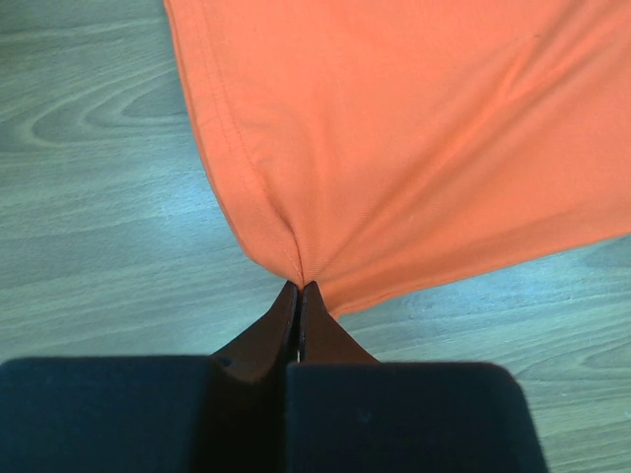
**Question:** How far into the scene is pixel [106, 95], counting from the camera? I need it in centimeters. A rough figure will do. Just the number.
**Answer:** 23

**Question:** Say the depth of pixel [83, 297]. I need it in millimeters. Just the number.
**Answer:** 241

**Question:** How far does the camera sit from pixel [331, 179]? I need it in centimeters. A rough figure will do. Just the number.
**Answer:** 22

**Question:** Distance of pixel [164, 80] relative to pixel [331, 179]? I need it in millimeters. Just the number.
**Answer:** 116

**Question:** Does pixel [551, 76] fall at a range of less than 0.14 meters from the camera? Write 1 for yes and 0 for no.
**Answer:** 0

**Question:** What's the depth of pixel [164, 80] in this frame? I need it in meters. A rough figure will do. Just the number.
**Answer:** 0.23

